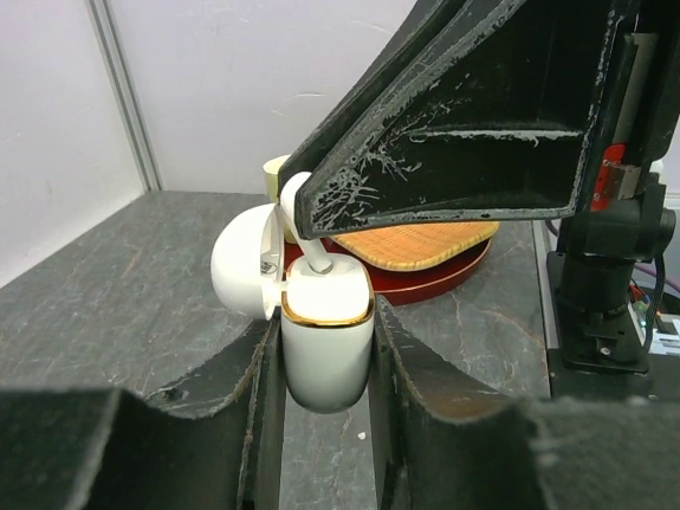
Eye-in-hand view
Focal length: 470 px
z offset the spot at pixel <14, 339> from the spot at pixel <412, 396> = 18.2 in
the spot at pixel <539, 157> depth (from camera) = 5.1 in
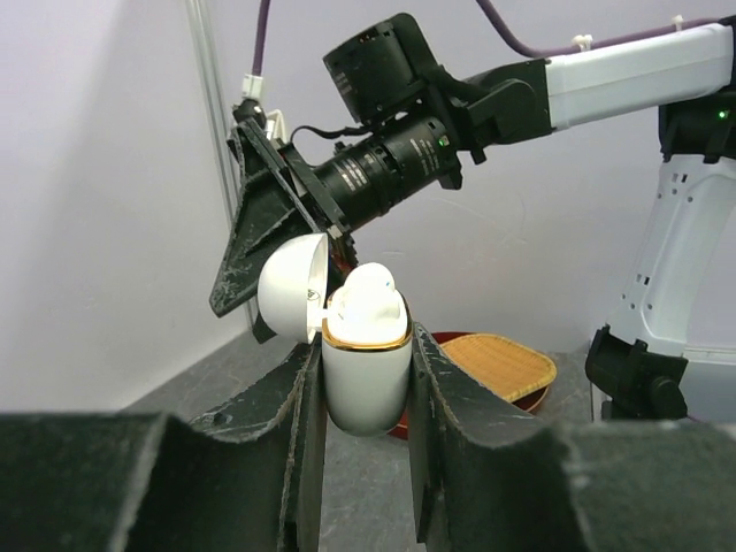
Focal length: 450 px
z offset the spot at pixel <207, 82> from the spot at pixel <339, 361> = 32.1 in
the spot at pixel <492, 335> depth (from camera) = 30.9 in
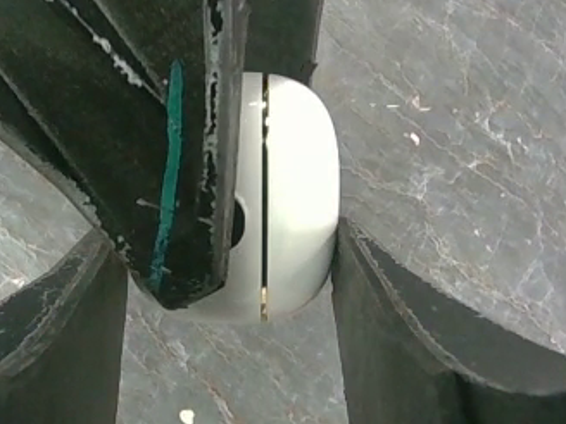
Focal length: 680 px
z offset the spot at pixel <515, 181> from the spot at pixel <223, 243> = 12.0 in
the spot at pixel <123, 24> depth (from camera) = 3.9 in
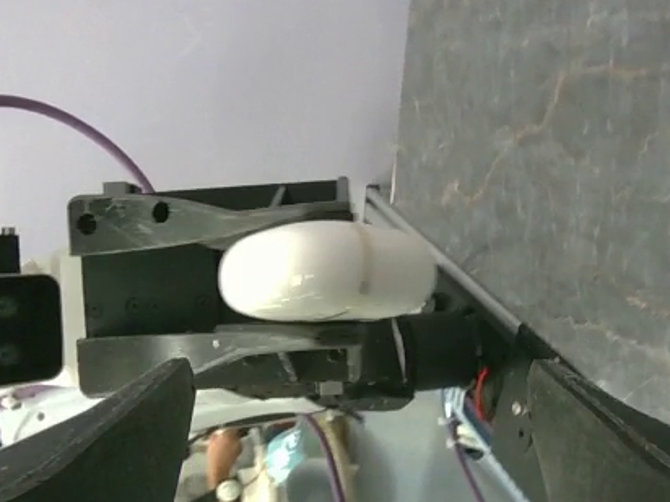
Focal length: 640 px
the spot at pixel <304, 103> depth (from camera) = 28.4 in
